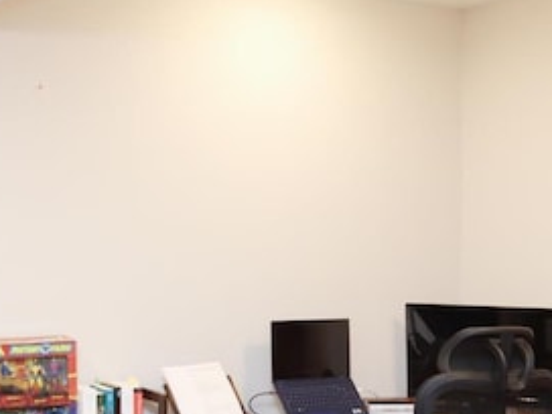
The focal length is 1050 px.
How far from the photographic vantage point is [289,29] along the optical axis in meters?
4.07

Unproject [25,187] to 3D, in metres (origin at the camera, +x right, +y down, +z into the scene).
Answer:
(-0.84, -0.07, 3.46)

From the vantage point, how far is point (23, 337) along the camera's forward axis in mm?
3400

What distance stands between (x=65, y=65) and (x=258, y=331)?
1.22 meters

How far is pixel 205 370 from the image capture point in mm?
3637

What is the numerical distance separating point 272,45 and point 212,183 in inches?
23.3

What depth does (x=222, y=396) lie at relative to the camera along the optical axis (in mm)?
3608

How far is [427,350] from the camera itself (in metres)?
4.02

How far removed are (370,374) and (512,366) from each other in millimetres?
920

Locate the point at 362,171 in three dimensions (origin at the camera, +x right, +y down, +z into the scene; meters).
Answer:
(0.34, -0.14, 4.24)

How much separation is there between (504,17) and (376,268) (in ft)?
3.73

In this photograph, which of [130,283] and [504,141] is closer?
[130,283]

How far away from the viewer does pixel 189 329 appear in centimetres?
378

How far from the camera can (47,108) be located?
3.52m

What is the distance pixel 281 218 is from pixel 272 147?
0.89 feet

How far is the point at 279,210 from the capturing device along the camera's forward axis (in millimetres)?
4019

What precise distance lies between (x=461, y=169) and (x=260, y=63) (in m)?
1.07

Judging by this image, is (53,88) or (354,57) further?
(354,57)

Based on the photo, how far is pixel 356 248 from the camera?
4214 mm

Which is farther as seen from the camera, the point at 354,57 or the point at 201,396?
the point at 354,57

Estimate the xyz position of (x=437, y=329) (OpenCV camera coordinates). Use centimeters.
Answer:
(61, 47, 400)
